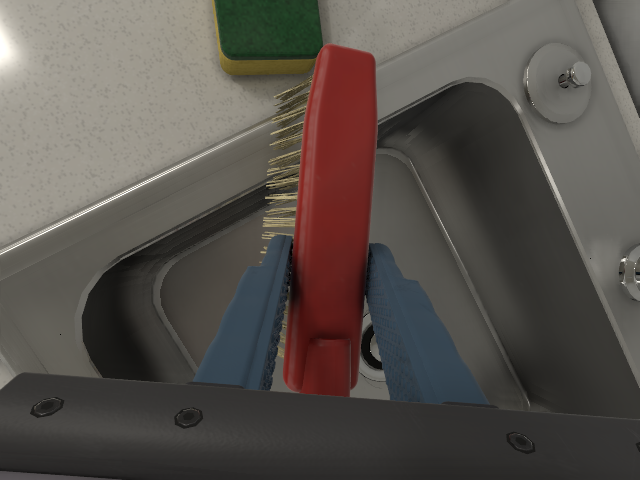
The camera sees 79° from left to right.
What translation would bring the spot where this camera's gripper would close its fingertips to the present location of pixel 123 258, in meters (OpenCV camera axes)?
(-0.131, 0.001, 0.044)

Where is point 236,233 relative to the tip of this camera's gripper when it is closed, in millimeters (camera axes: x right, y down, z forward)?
(-98, -18, 228)

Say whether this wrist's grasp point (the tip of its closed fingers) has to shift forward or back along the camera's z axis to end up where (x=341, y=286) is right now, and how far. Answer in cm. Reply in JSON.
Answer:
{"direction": "back", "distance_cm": 3.0}

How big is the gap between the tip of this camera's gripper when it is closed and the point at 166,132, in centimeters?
14.2

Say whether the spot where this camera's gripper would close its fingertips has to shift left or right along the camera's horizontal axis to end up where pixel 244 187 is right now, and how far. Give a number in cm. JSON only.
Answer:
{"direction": "left", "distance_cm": 5.6}

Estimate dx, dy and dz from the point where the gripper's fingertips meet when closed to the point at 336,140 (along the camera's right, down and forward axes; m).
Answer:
(0.003, -0.056, -0.029)

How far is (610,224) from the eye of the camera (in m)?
0.35

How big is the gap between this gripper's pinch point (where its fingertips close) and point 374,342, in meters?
0.30

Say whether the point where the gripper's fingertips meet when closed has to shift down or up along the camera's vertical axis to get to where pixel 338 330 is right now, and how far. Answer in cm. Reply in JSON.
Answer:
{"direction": "down", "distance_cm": 3.0}

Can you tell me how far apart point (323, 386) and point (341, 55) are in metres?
0.15

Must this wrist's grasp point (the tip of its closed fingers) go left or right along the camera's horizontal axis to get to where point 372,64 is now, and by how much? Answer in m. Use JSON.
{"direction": "right", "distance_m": 0.020}

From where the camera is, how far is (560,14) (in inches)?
13.19

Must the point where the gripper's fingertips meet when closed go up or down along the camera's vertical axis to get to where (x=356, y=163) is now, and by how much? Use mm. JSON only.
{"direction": "up", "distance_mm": 46}

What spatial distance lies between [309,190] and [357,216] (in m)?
0.03

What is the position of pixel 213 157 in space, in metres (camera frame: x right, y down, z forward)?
(-0.071, -0.055, 0.261)

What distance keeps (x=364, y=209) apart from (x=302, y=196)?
0.097 feet

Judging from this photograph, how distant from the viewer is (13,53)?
0.23 m

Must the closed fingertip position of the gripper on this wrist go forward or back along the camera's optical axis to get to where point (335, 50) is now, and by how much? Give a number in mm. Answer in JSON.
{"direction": "back", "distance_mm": 29}

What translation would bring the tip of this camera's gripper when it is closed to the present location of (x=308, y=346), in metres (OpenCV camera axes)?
(-0.010, 0.037, -0.034)

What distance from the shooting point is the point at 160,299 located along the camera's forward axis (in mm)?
416
